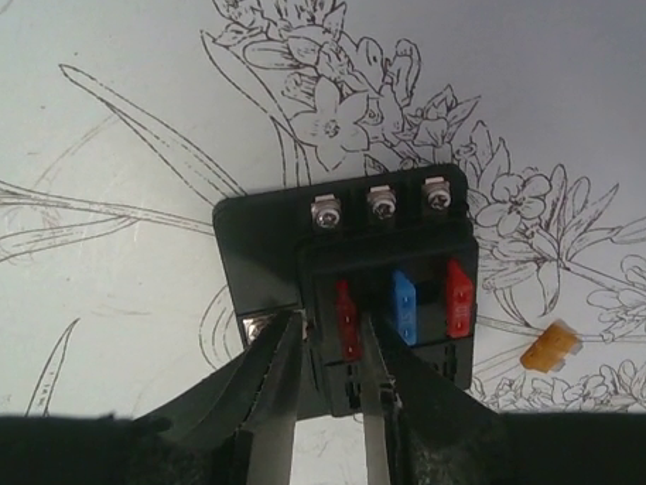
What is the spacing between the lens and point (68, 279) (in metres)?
0.155

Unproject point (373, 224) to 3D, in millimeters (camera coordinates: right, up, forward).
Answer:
(14, 5, 152)

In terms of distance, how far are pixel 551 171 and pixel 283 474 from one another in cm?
11.4

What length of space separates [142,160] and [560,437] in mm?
127

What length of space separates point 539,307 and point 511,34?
0.093 meters

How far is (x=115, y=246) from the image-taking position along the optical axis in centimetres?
15.2

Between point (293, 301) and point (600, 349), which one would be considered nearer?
point (293, 301)

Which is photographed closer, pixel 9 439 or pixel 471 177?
pixel 9 439

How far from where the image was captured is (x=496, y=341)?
0.193 metres

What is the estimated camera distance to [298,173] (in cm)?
14.9

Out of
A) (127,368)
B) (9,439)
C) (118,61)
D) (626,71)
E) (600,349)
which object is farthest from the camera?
(600,349)

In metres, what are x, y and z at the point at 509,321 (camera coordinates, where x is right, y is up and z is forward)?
(0.064, -0.027, 0.189)

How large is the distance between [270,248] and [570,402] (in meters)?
0.144

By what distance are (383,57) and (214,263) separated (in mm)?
72

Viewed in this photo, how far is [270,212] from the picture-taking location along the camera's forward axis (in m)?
0.149

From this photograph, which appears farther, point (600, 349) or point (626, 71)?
point (600, 349)

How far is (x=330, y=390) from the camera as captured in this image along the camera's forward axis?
0.545 feet

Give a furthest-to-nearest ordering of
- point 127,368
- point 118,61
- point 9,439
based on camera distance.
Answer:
point 127,368 > point 118,61 > point 9,439

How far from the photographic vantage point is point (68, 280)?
0.508 feet

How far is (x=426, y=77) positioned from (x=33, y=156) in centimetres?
9.9

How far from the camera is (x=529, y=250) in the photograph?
17.5cm

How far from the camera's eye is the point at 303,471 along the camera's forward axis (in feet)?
0.695

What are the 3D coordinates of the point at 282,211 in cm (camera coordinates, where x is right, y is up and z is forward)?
(-1.1, 0.8, 14.9)
